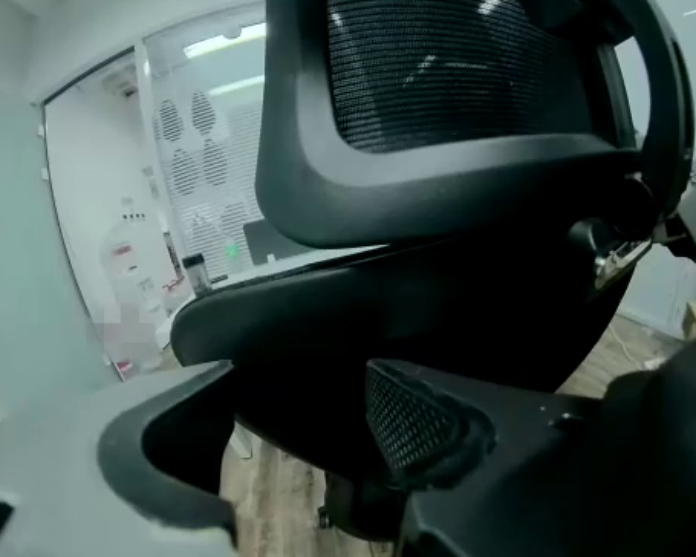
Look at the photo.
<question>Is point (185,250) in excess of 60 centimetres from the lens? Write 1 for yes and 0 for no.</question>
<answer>1</answer>
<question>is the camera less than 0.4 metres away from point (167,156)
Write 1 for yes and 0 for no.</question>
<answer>0</answer>
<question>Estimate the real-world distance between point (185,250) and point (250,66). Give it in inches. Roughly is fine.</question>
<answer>roughly 46 inches</answer>
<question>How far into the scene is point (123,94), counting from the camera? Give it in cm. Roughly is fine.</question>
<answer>It's 157 centimetres away.</answer>
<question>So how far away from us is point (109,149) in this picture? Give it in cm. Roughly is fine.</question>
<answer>Around 144 centimetres.</answer>
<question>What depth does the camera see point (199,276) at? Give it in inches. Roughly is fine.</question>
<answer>Estimated at 32 inches.</answer>
